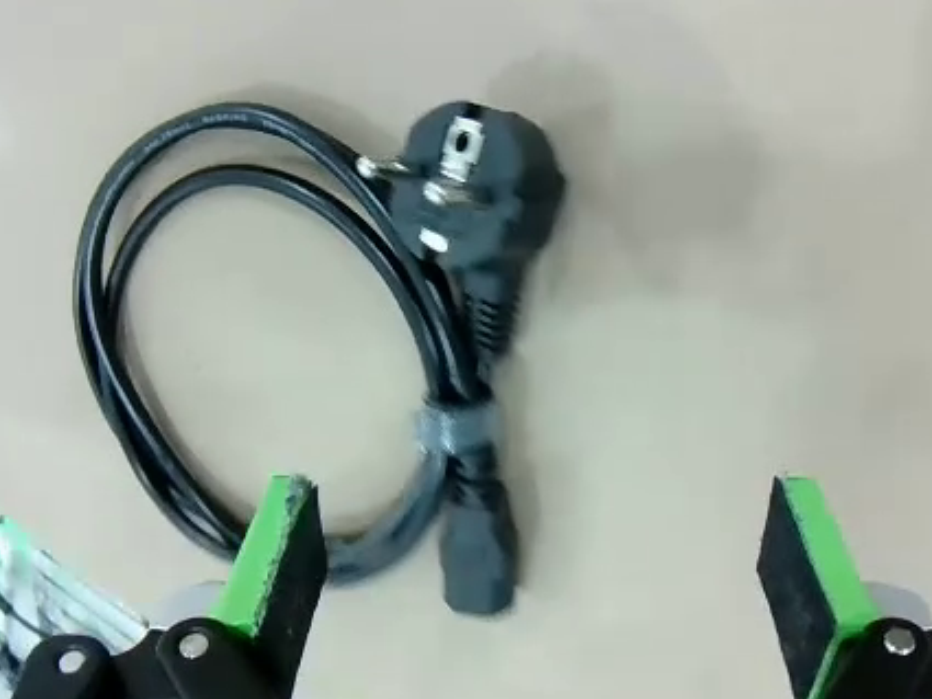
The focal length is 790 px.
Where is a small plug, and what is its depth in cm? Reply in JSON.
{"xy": [476, 531], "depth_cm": 21.5}
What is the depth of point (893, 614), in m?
0.102
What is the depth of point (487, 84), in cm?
19.1
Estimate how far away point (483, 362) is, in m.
0.206
